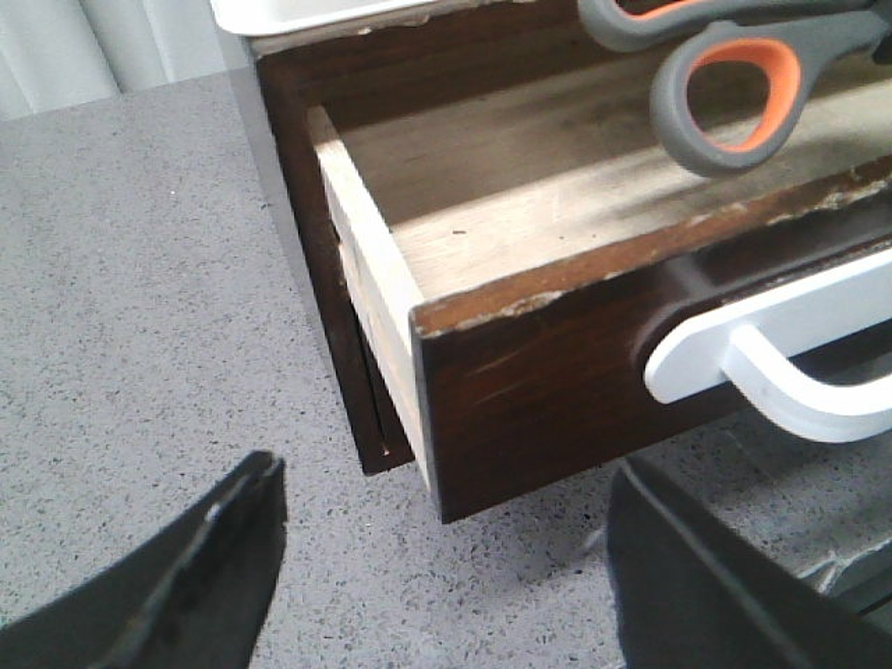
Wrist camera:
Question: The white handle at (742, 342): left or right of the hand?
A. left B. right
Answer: B. right

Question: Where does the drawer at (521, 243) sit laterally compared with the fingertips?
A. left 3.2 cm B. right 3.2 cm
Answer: B. right 3.2 cm

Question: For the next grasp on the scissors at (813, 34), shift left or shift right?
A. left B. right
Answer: B. right

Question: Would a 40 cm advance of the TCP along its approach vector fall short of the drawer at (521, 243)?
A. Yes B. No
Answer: B. No

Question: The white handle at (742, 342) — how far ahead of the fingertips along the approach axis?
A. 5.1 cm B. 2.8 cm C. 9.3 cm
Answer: A. 5.1 cm

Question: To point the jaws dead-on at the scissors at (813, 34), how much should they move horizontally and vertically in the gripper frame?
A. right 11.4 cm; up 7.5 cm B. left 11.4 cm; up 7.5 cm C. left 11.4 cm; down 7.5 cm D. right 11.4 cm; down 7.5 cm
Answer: A. right 11.4 cm; up 7.5 cm

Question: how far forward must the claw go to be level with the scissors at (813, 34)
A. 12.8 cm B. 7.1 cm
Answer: A. 12.8 cm

